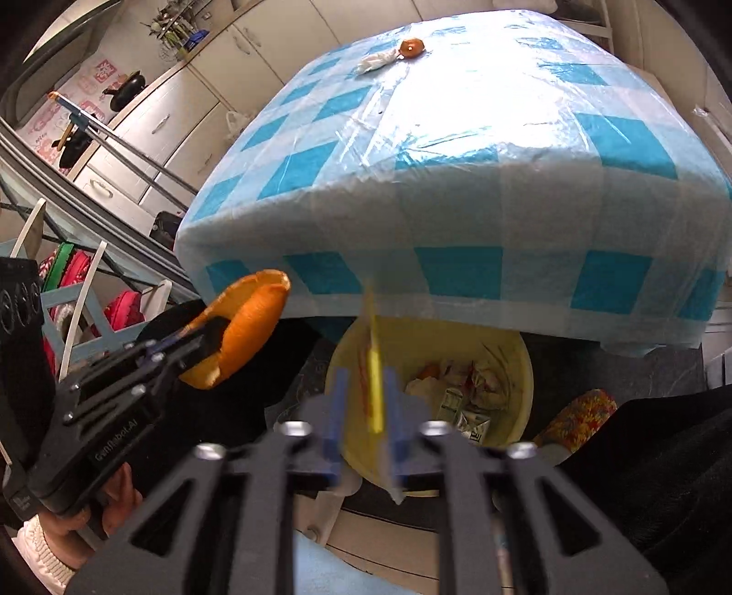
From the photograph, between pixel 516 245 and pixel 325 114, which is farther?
pixel 325 114

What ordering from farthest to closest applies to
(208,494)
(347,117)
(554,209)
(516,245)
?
(347,117), (516,245), (554,209), (208,494)

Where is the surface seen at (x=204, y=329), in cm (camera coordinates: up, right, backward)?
(-1.3, -9.5, -14.5)

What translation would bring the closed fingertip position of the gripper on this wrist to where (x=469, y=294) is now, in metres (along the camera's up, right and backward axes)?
(0.044, 0.064, -0.039)

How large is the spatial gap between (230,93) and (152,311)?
1.337m

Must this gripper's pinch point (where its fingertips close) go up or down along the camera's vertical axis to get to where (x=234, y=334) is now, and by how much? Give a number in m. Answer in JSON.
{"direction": "up", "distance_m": 0.021}

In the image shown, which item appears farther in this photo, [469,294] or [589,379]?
[589,379]

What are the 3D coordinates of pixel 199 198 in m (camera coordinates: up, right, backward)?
(0.119, -0.185, -0.256)

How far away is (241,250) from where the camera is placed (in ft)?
0.665

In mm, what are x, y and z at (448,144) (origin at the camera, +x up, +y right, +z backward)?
(85, 43, -125)

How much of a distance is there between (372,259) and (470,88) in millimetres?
148

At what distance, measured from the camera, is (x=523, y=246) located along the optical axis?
0.121 meters

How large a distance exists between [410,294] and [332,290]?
6.1 cm

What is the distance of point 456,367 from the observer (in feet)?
1.426

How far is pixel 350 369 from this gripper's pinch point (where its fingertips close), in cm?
20.7

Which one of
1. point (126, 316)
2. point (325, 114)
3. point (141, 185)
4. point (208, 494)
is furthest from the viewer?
point (141, 185)

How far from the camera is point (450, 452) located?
0.068 meters

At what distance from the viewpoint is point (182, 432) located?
8.67 inches

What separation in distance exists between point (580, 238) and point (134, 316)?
0.629 m

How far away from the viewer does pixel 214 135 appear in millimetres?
1107

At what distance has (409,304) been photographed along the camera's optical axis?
0.199 meters

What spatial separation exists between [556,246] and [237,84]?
1.612m

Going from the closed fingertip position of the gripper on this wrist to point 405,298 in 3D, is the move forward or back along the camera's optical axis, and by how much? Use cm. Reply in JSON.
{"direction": "forward", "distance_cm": 6.5}

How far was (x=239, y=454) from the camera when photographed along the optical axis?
0.070 metres

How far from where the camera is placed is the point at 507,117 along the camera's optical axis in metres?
0.117

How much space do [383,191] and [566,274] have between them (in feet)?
0.355

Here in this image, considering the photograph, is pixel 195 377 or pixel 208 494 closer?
pixel 208 494
